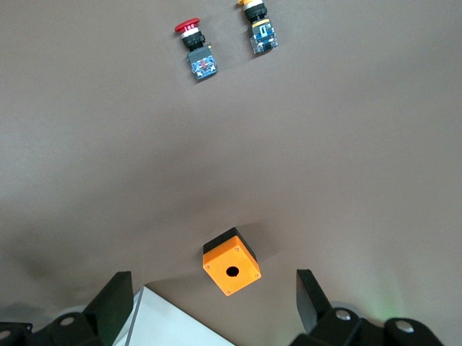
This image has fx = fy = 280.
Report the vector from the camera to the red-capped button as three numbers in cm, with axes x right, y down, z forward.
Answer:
(-5.8, -20.4, 37.8)
